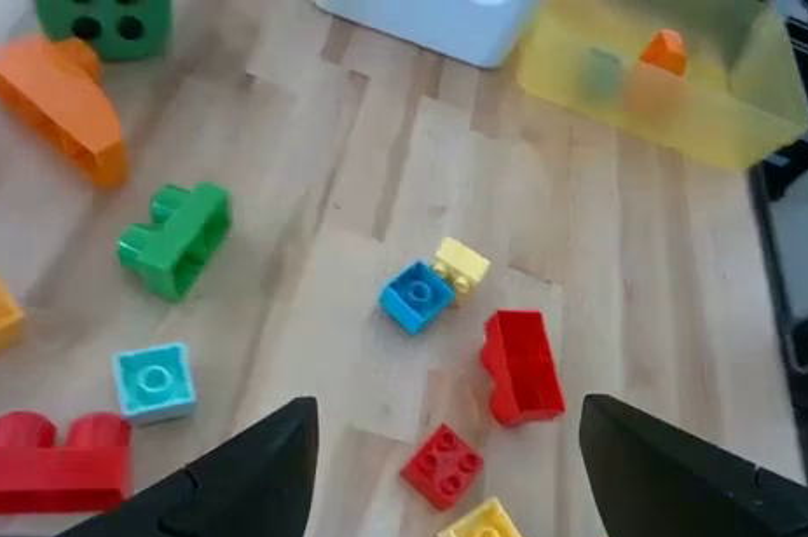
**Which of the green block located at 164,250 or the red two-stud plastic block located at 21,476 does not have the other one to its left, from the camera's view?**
The red two-stud plastic block

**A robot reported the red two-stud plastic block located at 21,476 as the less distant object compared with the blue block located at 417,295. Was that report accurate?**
Yes

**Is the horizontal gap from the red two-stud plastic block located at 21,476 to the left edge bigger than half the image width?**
No

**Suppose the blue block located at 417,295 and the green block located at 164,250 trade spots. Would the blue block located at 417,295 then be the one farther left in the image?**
Yes

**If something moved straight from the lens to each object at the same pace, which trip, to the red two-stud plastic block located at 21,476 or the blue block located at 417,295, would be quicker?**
The red two-stud plastic block

